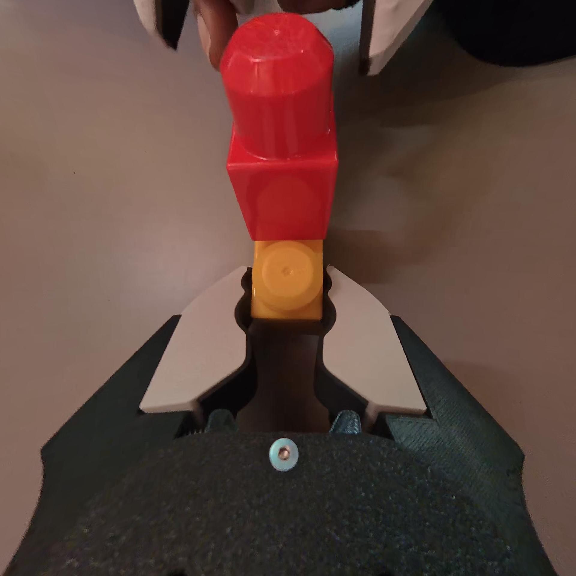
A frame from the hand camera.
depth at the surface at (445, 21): 17.1 centimetres
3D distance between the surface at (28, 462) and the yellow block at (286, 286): 17.9 centimetres
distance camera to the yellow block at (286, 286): 8.6 centimetres
